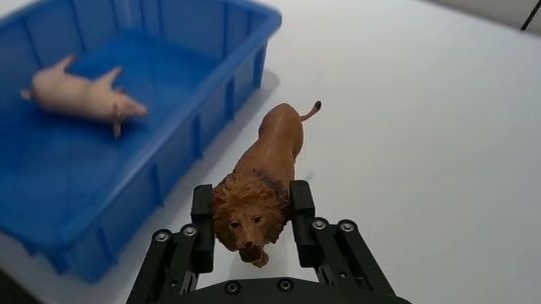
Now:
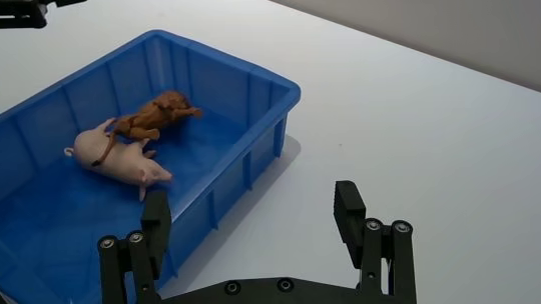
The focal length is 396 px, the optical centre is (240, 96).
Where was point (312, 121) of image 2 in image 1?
[287, 55]
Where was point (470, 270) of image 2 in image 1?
[447, 183]
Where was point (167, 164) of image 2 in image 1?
[141, 98]
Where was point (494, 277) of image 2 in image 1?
[469, 188]
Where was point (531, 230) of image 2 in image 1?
[498, 146]
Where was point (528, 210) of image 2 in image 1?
[495, 129]
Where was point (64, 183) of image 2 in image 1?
[30, 123]
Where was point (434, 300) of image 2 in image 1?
[417, 212]
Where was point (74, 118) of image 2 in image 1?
[35, 53]
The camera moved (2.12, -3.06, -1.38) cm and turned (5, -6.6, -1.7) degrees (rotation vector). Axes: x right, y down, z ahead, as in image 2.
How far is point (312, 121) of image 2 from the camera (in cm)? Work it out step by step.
In image 1: (287, 55)
Lens distortion: small
Corrected for the turn = (287, 55) rotated by (-5, 6.6, 1.7) degrees = (334, 91)
Parallax in y = 91 - 121 = -30 px
Pixels from centre = 91 - 96 = -5 px
Depth = (focal length * move down - pixels from centre * move ahead) / parallax = (396 * (-3.06) - (-5) * (-1.38)) / (-30) = (-1211.76 - 6.9) / (-30) = -1218.66 / (-30) = 40.6 cm
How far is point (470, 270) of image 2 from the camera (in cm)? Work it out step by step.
In image 1: (447, 183)
Lens distortion: small
Corrected for the turn = (447, 183) rotated by (-5, 6.6, 1.7) degrees = (512, 235)
Parallax in x = 512 - 470 = 42 px
Pixels from centre = 512 - 240 = 272 px
Depth = (focal length * move right - pixels from centre * move ahead) / parallax = (396 * 2.12 - 272 * (-1.38)) / 42 = (839.52 - (-375.36)) / 42 = 1214.88 / 42 = 28.9 cm
